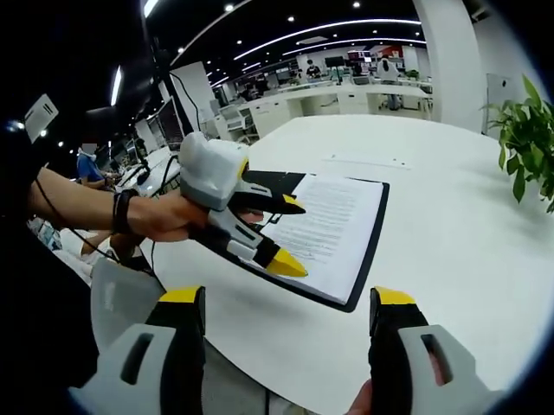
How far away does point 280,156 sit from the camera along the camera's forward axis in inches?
26.78

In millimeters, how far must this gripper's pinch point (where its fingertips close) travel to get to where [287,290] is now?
164

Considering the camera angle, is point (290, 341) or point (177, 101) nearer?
point (290, 341)

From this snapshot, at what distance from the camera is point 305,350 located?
0.195m

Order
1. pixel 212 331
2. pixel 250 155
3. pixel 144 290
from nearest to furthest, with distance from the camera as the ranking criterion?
pixel 212 331 → pixel 144 290 → pixel 250 155

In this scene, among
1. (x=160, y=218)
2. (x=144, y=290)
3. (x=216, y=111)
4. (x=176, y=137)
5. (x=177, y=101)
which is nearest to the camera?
(x=160, y=218)

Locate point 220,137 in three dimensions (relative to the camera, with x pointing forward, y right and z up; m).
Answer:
(3.544, -1.367, 1.610)

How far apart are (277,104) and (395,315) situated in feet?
9.427

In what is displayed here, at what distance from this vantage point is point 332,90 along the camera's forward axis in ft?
7.032

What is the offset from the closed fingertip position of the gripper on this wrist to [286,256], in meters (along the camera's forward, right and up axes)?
(0.082, 0.000, 0.010)

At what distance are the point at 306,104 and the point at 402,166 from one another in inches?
117.55

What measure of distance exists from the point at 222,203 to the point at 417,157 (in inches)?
22.70

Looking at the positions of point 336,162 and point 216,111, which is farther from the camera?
point 216,111

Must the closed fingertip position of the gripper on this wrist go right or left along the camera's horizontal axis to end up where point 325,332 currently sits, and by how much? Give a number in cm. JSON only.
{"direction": "right", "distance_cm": 5.4}

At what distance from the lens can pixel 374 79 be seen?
300.0 cm

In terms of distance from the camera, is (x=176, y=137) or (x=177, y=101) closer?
(x=177, y=101)

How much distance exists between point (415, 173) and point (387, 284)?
33.8 cm

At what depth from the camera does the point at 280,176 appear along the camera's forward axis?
21.77 inches

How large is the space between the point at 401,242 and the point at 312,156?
43.2 cm

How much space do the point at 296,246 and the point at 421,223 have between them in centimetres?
25.6

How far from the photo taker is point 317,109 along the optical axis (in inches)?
120.02

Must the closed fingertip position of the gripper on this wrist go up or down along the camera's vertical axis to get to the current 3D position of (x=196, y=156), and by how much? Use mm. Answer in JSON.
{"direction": "up", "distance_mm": 118}

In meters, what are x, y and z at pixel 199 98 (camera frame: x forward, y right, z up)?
(3.525, -2.070, 2.773)

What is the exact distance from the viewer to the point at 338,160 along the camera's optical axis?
0.544m

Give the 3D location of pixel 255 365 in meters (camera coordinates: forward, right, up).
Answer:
(0.189, -0.040, -0.218)

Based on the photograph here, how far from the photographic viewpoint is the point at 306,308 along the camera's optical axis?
245 millimetres

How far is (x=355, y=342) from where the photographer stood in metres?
0.184
